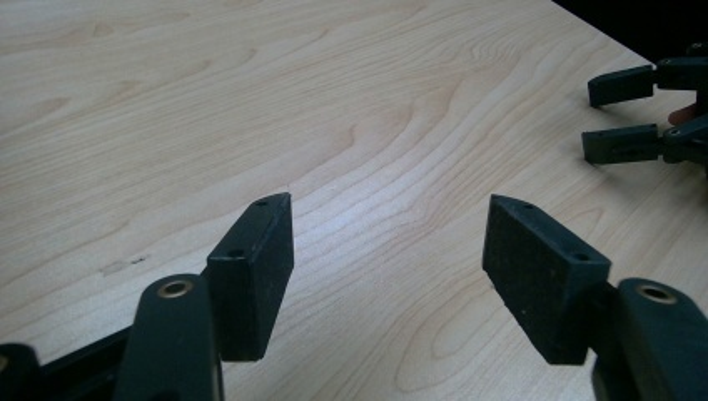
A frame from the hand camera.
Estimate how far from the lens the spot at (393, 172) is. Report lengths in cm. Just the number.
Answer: 21.3
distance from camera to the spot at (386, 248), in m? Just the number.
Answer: 0.184
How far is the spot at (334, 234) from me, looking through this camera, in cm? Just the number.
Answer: 18.3
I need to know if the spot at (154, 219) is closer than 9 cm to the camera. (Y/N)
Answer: N
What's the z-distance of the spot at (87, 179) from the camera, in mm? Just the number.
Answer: 175
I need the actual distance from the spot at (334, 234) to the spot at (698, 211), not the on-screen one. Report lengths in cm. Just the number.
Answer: 25.2
